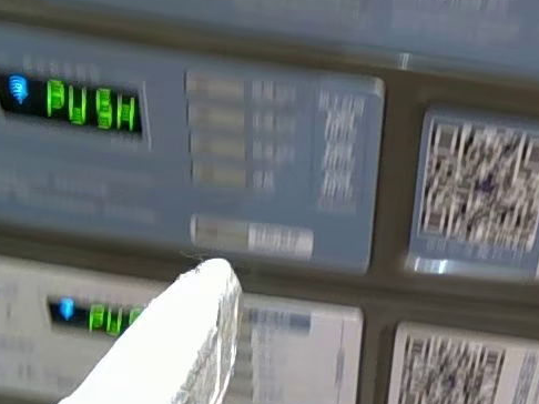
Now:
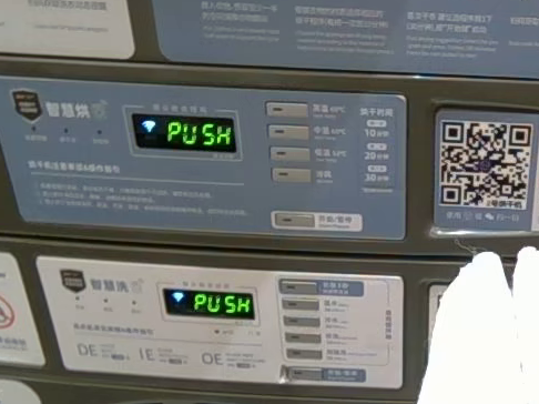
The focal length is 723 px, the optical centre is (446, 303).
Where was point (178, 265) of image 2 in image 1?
[65, 270]
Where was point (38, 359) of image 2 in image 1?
out of view
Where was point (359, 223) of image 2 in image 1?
[310, 244]
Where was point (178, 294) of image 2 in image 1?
[66, 305]
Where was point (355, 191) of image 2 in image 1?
[306, 203]
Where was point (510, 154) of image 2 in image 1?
[521, 176]
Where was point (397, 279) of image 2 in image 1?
[355, 315]
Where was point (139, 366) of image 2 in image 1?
[19, 382]
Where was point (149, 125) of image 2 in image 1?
[18, 87]
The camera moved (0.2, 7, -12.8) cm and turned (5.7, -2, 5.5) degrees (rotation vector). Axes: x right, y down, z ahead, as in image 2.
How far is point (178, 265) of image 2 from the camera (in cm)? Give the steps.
Match in image 1: (65, 270)
Lens distortion: small
Corrected for the turn = (65, 270) rotated by (-5.7, 2, -5.5) degrees = (98, 377)
Shift in y = 377 − 265 = 112 px
Pixels from centre = 377 − 303 = 74 px
Depth = (focal length × move down − pixels from centre × move ahead) ÷ shift = (723 × 7 − 74 × (-12.8)) ÷ 112 = (5061 − (-947.2)) ÷ 112 = 6008.2 ÷ 112 = 53.6 cm
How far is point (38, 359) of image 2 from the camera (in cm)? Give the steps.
Match in image 1: out of view, so can't triangulate
Depth ≈ 59.0 cm
